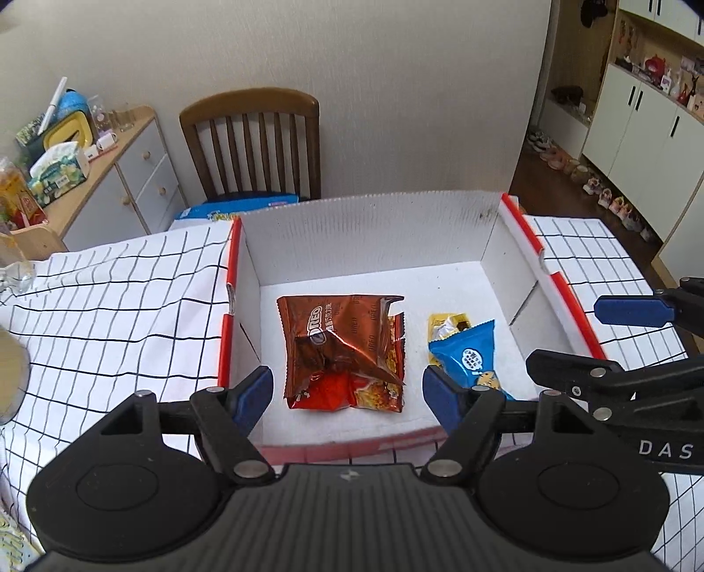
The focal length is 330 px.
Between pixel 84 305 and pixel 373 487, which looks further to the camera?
pixel 84 305

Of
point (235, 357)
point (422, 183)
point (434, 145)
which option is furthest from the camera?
point (422, 183)

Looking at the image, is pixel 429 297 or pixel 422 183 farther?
pixel 422 183

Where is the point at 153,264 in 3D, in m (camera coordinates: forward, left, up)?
(0.403, 0.273, 0.041)

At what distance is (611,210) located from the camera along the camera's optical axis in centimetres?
167.6

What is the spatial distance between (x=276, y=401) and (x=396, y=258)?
7.95 inches

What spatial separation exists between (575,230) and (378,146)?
29.96 inches

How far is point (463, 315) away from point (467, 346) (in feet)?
0.096

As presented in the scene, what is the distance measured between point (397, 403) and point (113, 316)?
1.195ft

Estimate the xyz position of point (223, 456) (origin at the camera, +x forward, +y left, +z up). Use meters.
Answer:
(0.063, 0.028, -0.036)

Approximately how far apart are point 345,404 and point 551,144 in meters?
2.788

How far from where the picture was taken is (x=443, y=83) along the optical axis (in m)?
0.858

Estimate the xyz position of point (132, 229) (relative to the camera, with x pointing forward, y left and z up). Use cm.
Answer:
(71.1, 56.1, 16.5)

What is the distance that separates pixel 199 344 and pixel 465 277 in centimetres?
31.3

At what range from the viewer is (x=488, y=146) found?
41.32 inches

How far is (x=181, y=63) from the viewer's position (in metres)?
0.699

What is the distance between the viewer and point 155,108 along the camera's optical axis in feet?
2.587

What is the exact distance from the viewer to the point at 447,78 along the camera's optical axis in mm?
843

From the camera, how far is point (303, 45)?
73.4cm

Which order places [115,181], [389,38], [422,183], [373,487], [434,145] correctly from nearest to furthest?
[373,487] → [115,181] → [389,38] → [434,145] → [422,183]

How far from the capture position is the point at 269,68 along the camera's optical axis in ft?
2.545

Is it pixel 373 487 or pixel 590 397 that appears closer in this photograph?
pixel 373 487

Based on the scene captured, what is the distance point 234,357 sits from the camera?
221 mm
